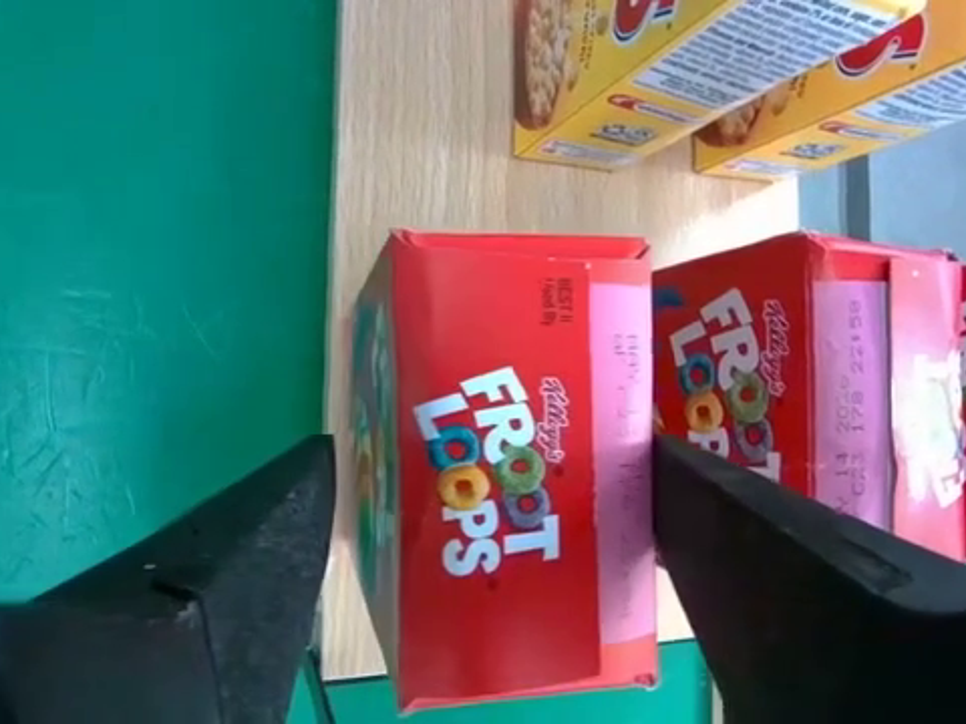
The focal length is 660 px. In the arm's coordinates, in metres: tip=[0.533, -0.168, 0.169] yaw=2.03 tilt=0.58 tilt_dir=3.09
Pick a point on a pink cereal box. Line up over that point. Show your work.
Pink cereal box: at (500, 467)
Where the gripper would land: (508, 466)
Offset right in the picture ≈ -0.010 m
Offset up in the picture ≈ 0.000 m
Picture right, in the arm's axes = (cos(yaw), sin(yaw)) = (cos(2.03), sin(2.03)) = (-0.443, 0.896)
Picture up, in the arm's axes = (-sin(yaw), cos(yaw)) = (-0.896, -0.443)
Move = offset right * picture right + offset up * picture up = -0.010 * (-0.443, 0.896) + 0.000 * (-0.896, -0.443) = (0.004, -0.009) m
New position = tip + move = (0.533, -0.168) + (0.004, -0.009) = (0.537, -0.177) m
Length of the move = sqrt(0.004^2 + (-0.009)^2) = 0.010 m
Already lined up (within 0.02 m)? 0.010 < 0.02, so yes
